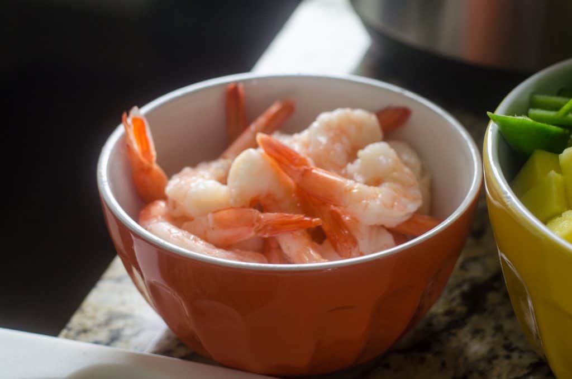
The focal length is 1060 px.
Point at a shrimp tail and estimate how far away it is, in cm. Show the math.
Pixel: (245, 225)
Edge pixels: (184, 228), (320, 220)
Apparent span = √((320 − 184)² + (228 − 220)²) = 136 px
Actual span ≈ 5.0 cm
Depth = focal length × actual span / apparent span = 1060 × 5.0 / 136 = 39.0 cm
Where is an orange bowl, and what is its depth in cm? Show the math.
Pixel: (291, 293)
Edge pixels: (111, 236), (466, 236)
Apparent span = 466 − 111 = 355 px
Actual span ≈ 12.5 cm
Depth = focal length × actual span / apparent span = 1060 × 12.5 / 355 = 37.3 cm
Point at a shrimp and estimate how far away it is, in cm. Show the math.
Pixel: (352, 195)
Edge pixels: (260, 146), (420, 202)
Apparent span = √((420 − 260)² + (202 − 146)²) = 170 px
Actual span ≈ 6.4 cm
Depth = focal length × actual span / apparent span = 1060 × 6.4 / 170 = 39.9 cm
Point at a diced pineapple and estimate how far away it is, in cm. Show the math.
Pixel: (534, 170)
Edge pixels: (513, 190), (565, 150)
Apparent span = √((565 − 513)² + (190 − 150)²) = 66 px
Actual span ≈ 2.3 cm
Depth = focal length × actual span / apparent span = 1060 × 2.3 / 66 = 36.9 cm
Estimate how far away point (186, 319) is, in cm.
37.6
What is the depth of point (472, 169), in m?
0.401
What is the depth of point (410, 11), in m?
0.484
